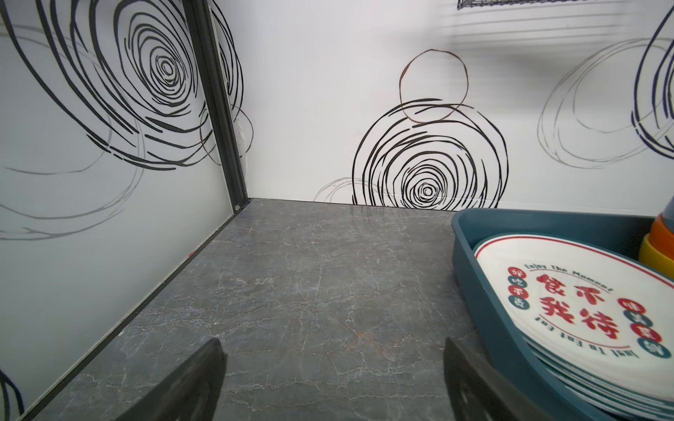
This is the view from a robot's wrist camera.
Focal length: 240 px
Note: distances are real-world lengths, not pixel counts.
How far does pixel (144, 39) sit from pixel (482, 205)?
25.9 inches

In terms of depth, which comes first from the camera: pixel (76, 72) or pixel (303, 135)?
pixel (76, 72)

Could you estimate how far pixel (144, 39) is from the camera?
13.5 inches

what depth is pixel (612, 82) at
15.3 inches

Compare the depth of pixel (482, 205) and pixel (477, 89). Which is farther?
pixel (482, 205)

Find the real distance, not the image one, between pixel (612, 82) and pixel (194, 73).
28.4 inches

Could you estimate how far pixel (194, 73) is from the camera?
17.2 inches

